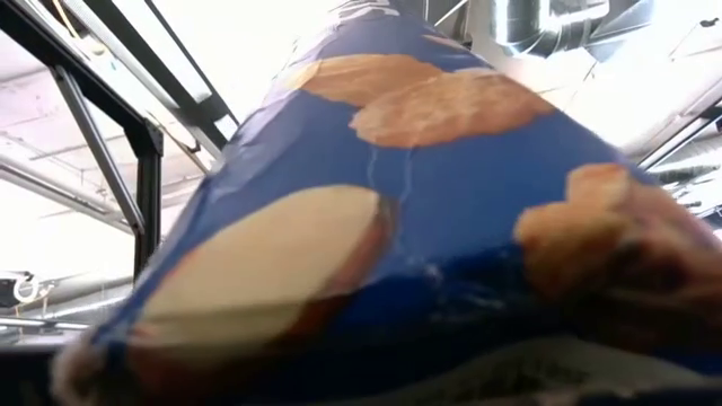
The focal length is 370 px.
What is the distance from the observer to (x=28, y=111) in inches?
95.83

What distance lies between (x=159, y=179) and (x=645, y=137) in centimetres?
578.3

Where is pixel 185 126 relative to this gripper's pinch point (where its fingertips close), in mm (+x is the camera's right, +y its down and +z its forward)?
(-779, -371, 1506)

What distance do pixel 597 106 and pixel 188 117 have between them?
4.11 metres

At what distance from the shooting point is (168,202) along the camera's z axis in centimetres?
347.9

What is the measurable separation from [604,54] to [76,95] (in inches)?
119.79

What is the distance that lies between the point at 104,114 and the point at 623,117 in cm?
505.5

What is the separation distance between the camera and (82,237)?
3.69m

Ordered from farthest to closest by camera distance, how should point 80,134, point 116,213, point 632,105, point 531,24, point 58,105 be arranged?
point 632,105 → point 116,213 → point 80,134 → point 58,105 → point 531,24

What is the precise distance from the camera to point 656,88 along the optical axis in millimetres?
3806

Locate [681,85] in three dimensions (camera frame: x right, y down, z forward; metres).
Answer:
(3.428, -1.281, 3.824)

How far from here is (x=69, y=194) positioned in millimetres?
2974

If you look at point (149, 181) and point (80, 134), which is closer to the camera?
point (149, 181)

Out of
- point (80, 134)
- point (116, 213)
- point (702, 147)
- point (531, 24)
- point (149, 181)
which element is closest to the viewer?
point (149, 181)

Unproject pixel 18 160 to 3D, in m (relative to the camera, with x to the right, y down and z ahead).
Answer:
(-2.450, -0.328, 2.608)

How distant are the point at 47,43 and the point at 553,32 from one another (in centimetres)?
254.6

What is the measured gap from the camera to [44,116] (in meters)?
2.51

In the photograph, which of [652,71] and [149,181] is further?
[652,71]

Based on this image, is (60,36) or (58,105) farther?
(58,105)

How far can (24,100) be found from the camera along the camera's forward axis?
236.2cm

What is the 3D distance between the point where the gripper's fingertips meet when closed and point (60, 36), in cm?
74.7

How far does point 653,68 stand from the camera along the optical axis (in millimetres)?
3502

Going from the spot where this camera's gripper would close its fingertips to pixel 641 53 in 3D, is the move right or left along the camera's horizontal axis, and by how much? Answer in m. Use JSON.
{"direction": "right", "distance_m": 2.038}

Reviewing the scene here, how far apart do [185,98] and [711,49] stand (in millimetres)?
4606

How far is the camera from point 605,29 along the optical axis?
2298 millimetres

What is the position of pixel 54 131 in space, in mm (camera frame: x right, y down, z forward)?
(-2219, -547, 2639)
